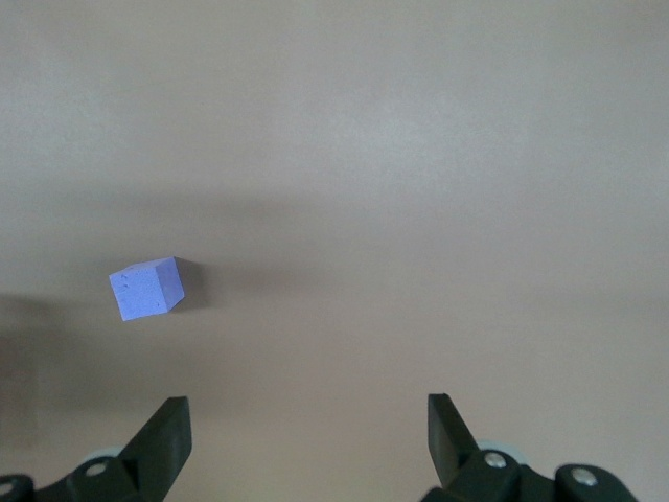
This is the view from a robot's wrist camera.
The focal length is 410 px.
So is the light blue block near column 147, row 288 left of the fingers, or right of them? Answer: left
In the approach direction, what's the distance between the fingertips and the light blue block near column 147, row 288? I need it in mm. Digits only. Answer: 330
